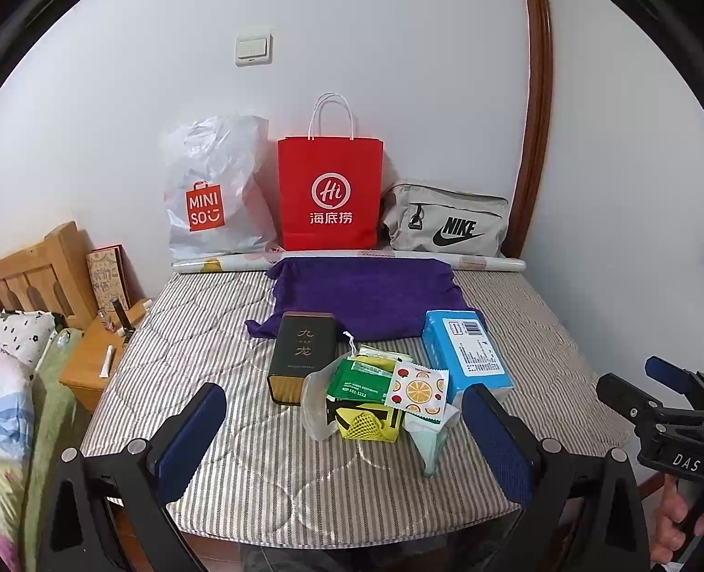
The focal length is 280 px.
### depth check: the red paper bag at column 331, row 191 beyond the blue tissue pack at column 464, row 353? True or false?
true

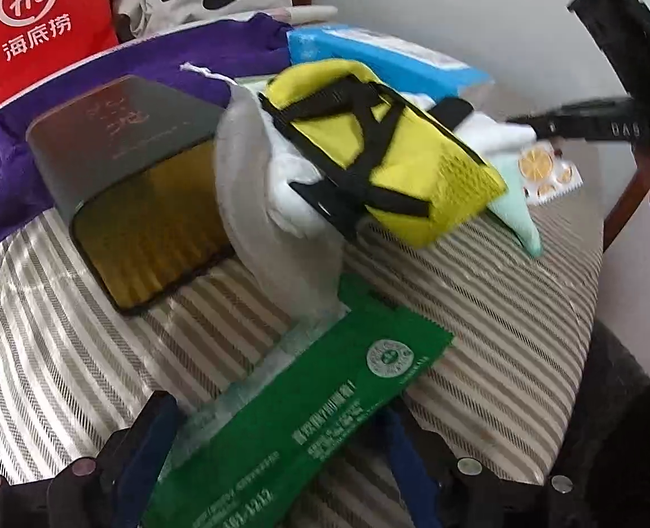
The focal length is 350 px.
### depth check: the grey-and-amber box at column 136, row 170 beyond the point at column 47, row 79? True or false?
false

